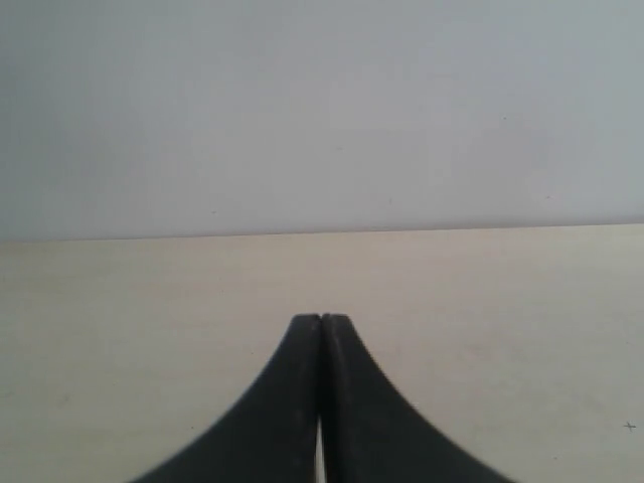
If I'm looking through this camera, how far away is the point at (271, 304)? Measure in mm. 544
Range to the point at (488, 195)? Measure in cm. 74.3
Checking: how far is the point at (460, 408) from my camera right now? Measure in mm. 405
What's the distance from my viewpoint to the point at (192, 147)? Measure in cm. 67.0
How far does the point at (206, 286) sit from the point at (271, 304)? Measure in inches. 3.4
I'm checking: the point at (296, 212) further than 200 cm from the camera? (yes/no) no
